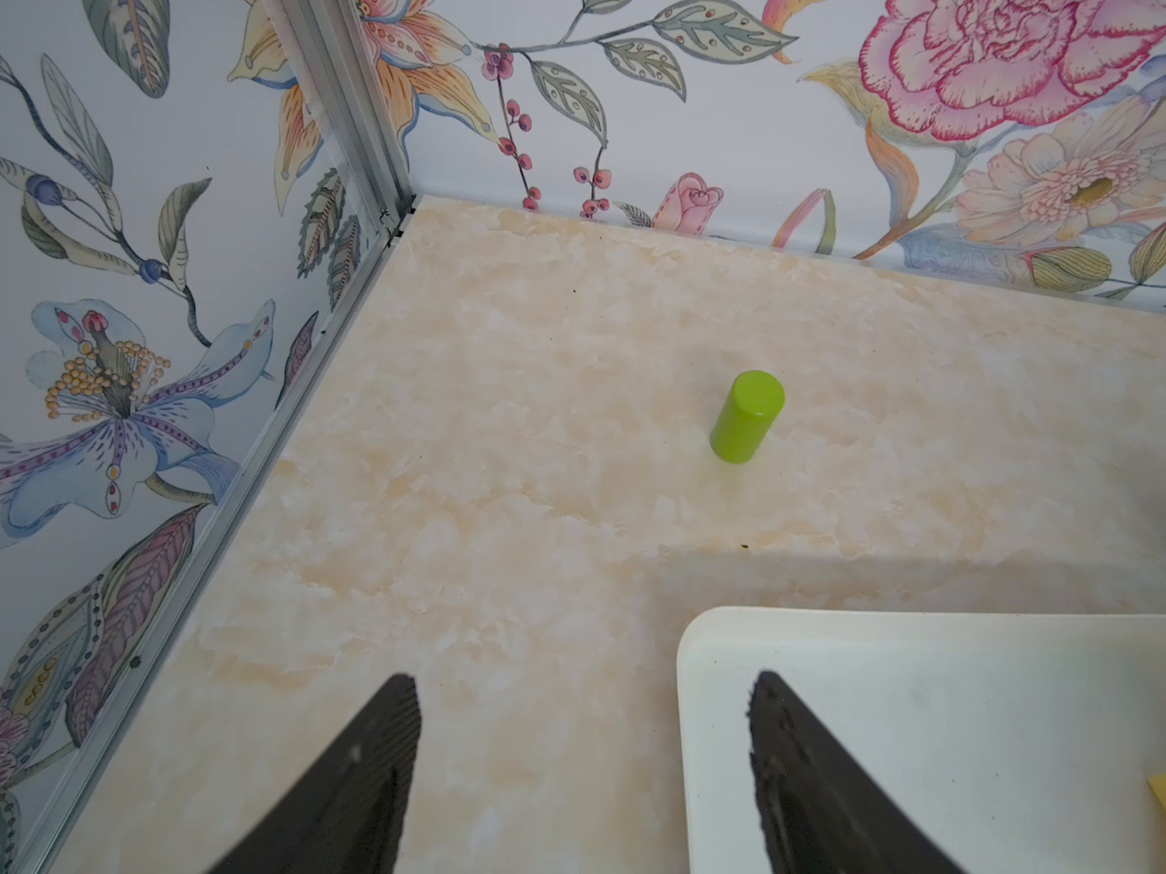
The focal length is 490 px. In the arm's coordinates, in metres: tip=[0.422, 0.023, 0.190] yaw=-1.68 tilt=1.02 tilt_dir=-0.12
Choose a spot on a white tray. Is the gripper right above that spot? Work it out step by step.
White tray: pixel (1011, 722)
Going straight down, the gripper lands at: (584, 730)
Offset right in the image ≈ 0.216 m
Offset up in the image ≈ 0.003 m
Image right, in the arm's axes = (cos(yaw), sin(yaw)) = (cos(-1.68), sin(-1.68)) = (-0.109, -0.994)
Image up, in the arm's axes = (-sin(yaw), cos(yaw)) = (0.994, -0.109)
Move = offset right × image right + offset up × image up = 0.216 × (-0.109, -0.994) + 0.003 × (0.994, -0.109) = (-0.021, -0.215) m
New position = tip + move = (0.422, 0.023) + (-0.021, -0.215) = (0.401, -0.192) m
Distance to move = √((-0.021)² + (-0.215)²) = 0.216 m
Lined up (within 0.02 m)? 0.216 ≥ 0.02, so no
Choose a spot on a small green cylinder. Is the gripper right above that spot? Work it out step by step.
Small green cylinder: pixel (752, 408)
Going straight down, the gripper lands at: (584, 730)
Offset right in the image ≈ 0.092 m
Offset up in the image ≈ 0.142 m
Image right, in the arm's axes = (cos(yaw), sin(yaw)) = (cos(-1.68), sin(-1.68)) = (-0.109, -0.994)
Image up, in the arm's axes = (-sin(yaw), cos(yaw)) = (0.994, -0.109)
Move = offset right × image right + offset up × image up = 0.092 × (-0.109, -0.994) + 0.142 × (0.994, -0.109) = (0.131, -0.107) m
New position = tip + move = (0.422, 0.023) + (0.131, -0.107) = (0.553, -0.084) m
Distance to move = √(0.131² + (-0.107)²) = 0.169 m
Lined up (within 0.02 m)? 0.169 ≥ 0.02, so no
